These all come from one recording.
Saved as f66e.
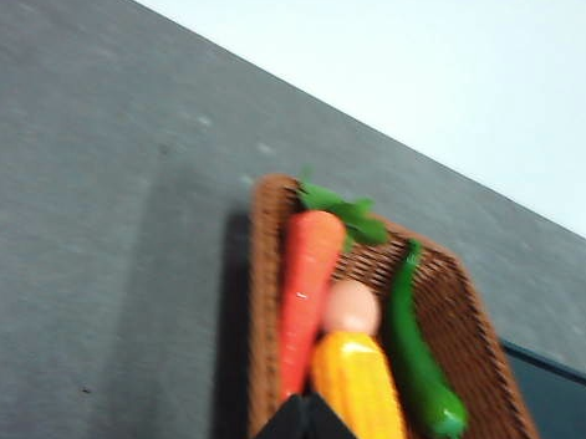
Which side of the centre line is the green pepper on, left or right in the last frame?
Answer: Right.
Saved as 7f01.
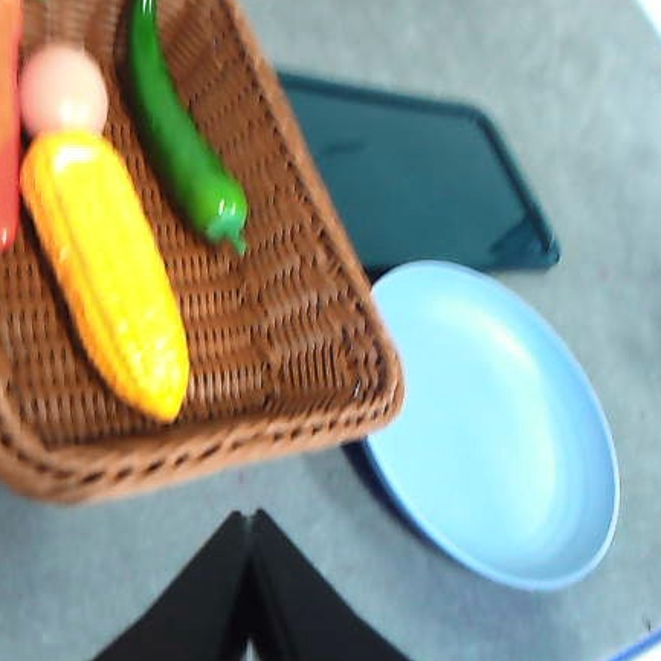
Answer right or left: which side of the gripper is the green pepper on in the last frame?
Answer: Left.
